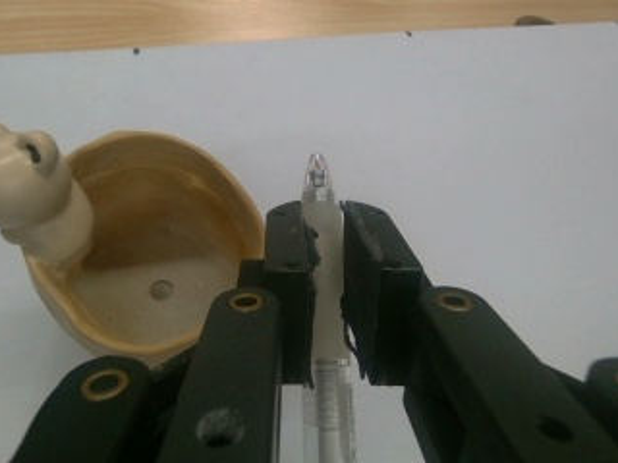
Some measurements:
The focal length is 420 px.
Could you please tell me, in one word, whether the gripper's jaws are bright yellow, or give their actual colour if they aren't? Black
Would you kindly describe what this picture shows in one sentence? A gripper's jaws are around a clear pen-like object above a white surface, with a cream and tan bowl that has a small figure on its rim at the left.
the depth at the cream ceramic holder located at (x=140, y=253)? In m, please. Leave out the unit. 0.189
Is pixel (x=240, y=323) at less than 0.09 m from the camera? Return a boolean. True
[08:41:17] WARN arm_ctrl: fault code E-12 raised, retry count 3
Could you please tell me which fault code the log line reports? Fault code E-12
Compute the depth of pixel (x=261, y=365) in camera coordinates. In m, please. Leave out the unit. 0.060
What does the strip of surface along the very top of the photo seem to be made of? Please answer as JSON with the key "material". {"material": "wood"}
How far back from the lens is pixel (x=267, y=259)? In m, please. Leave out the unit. 0.084
